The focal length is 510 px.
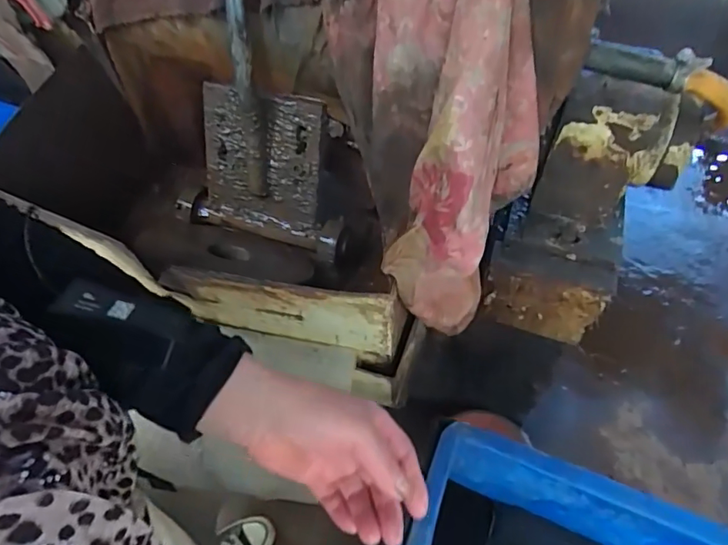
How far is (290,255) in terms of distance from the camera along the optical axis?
663mm

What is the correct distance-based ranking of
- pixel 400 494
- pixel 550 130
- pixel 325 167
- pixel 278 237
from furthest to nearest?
1. pixel 325 167
2. pixel 278 237
3. pixel 550 130
4. pixel 400 494

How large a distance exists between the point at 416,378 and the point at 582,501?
0.55m

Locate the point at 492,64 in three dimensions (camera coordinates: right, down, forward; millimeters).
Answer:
(113, -183, 428)

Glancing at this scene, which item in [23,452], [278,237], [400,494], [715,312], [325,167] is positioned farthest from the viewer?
[715,312]

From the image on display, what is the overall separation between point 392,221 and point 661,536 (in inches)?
15.47

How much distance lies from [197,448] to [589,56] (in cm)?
55.5

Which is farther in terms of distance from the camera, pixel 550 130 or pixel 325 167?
pixel 325 167

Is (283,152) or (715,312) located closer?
(283,152)

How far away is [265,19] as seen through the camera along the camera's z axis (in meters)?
0.51

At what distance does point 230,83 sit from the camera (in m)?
0.58

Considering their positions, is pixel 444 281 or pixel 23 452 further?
pixel 444 281

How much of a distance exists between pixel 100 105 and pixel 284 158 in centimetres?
34.0

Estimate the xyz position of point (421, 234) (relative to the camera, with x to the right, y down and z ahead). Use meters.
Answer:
(0.052, -0.034, 0.449)

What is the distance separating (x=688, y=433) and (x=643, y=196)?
2.434 feet

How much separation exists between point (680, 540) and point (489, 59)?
0.43 m

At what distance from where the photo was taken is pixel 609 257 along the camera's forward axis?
635 mm

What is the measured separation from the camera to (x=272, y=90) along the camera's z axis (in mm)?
573

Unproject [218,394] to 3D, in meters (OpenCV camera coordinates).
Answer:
(-0.093, 0.078, 0.335)

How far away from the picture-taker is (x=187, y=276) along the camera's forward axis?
1.505ft

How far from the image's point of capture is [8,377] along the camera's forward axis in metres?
0.21

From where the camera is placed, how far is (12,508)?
179 millimetres

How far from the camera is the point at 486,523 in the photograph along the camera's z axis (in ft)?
1.72
